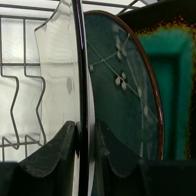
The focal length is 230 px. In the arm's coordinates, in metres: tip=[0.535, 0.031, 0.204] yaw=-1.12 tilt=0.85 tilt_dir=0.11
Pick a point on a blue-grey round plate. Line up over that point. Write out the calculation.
Blue-grey round plate: pixel (123, 87)
Where the gripper would land: (40, 98)
Error right in the picture ≈ 0.048 m
Error up in the picture ≈ 0.022 m
Picture right, in the arm's axes = (cos(yaw), sin(yaw)) = (cos(-1.12), sin(-1.12)) = (0.436, -0.900)
Picture up, in the arm's axes = (-sin(yaw), cos(yaw)) = (0.900, 0.436)
Move = error right × picture right + error up × picture up = 0.048 × (0.436, -0.900) + 0.022 × (0.900, 0.436) = (0.041, -0.034) m
New position = tip + move = (0.535, 0.031) + (0.041, -0.034) = (0.576, -0.003) m
Distance to move = √(0.041² + (-0.034)²) = 0.053 m
Lined up to begin with (within 0.02 m)? 0.053 ≥ 0.02, so no
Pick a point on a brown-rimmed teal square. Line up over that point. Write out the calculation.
Brown-rimmed teal square: pixel (183, 64)
Where the gripper would land: (40, 98)
Error right in the picture ≈ 0.085 m
Error up in the picture ≈ 0.041 m
Picture right, in the arm's axes = (cos(yaw), sin(yaw)) = (cos(-1.12), sin(-1.12)) = (0.436, -0.900)
Picture up, in the arm's axes = (-sin(yaw), cos(yaw)) = (0.900, 0.436)
Move = error right × picture right + error up × picture up = 0.085 × (0.436, -0.900) + 0.041 × (0.900, 0.436) = (0.074, -0.059) m
New position = tip + move = (0.535, 0.031) + (0.074, -0.059) = (0.609, -0.028) m
Distance to move = √(0.074² + (-0.059)²) = 0.095 m
Lined up to begin with (within 0.02 m)? 0.095 ≥ 0.02, so no
